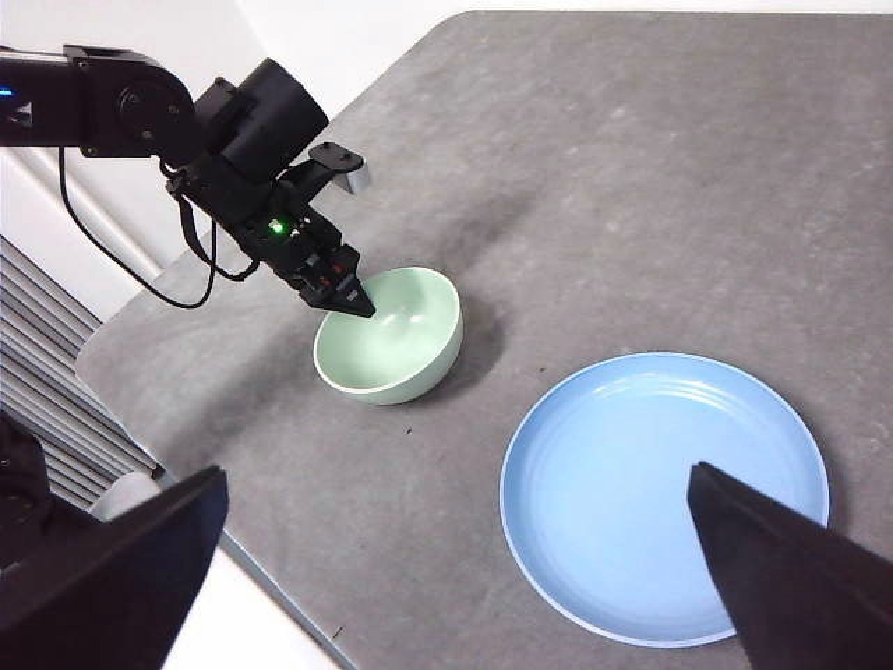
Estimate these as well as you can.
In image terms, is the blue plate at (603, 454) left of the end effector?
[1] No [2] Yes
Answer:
[1]
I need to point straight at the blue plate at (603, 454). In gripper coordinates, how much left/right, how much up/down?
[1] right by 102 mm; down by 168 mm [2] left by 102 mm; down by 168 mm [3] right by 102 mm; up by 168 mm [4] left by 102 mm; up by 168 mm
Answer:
[1]
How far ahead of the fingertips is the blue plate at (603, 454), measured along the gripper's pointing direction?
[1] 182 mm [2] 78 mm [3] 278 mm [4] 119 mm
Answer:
[3]
